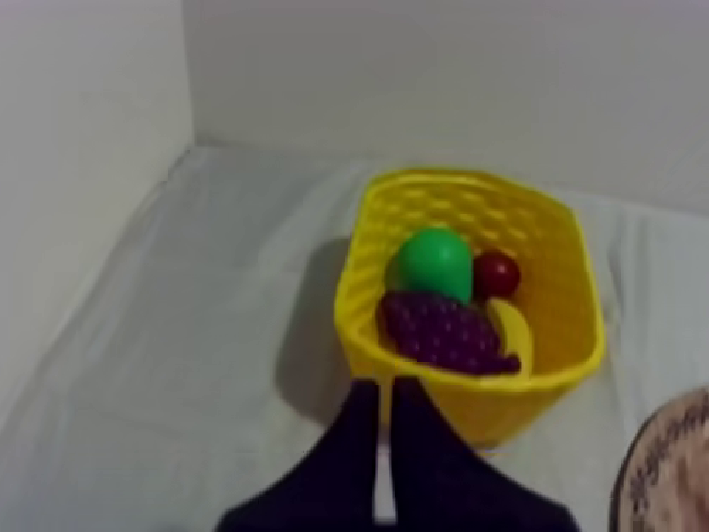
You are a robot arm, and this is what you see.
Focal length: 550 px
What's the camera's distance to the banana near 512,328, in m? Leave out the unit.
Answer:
0.465
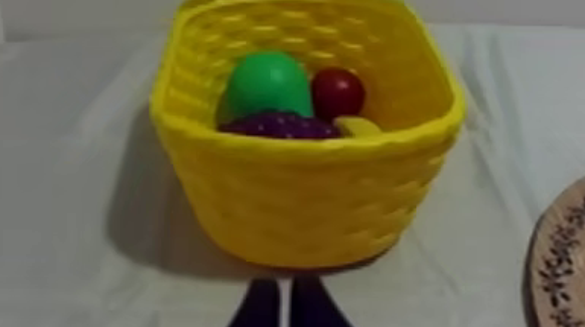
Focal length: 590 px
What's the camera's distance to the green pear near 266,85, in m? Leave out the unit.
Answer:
0.449
